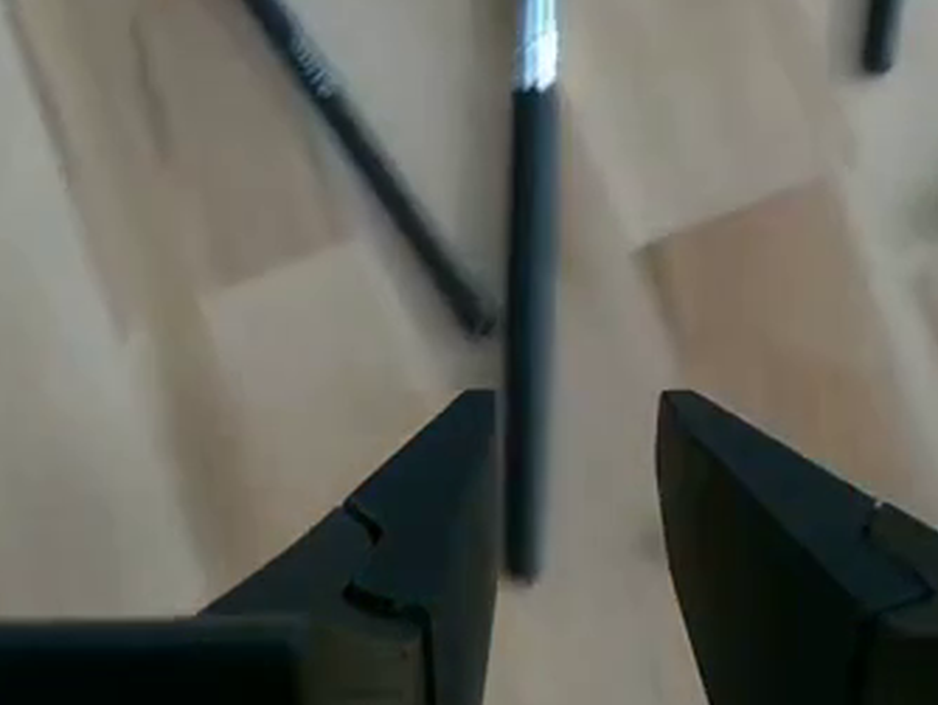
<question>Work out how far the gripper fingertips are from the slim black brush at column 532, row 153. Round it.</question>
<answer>6cm in a straight line.</answer>
